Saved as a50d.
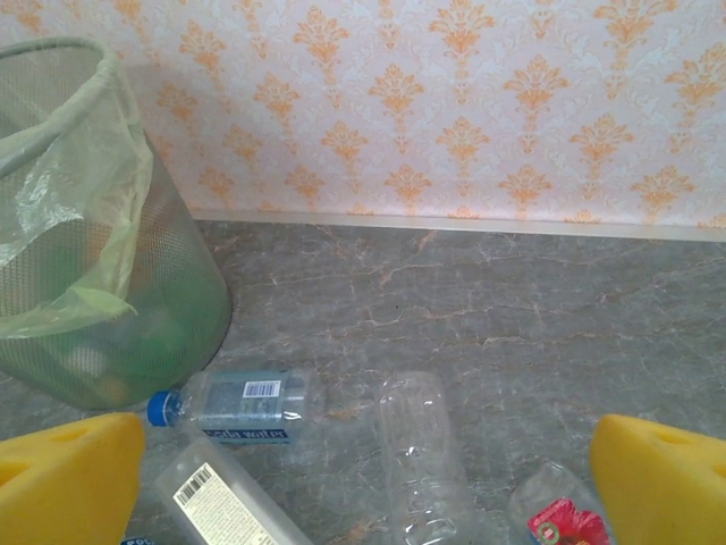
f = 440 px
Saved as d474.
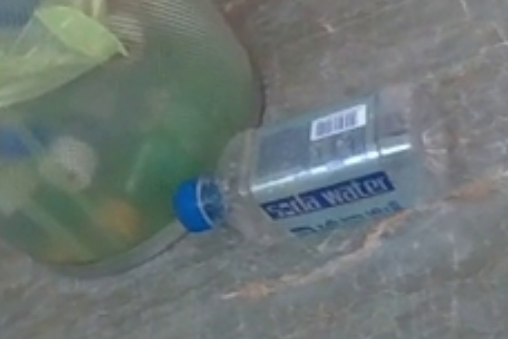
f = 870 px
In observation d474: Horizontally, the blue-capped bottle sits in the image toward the right.
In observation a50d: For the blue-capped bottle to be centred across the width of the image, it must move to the right.
